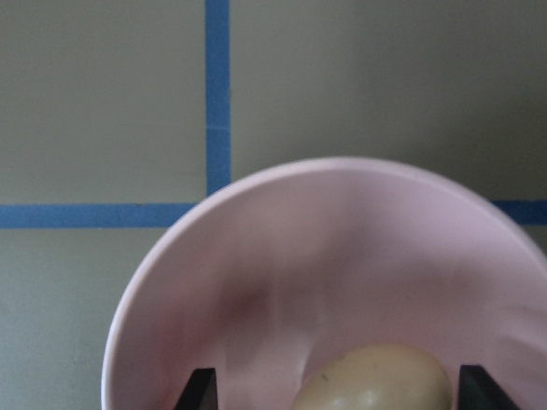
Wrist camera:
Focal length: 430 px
Operator check: the egg left or right of TCP?
A) left
B) right
Answer:
B)
What's the depth of the egg in this frame?
A) 2.9cm
B) 13.8cm
C) 6.3cm
D) 1.3cm
Answer:
B)
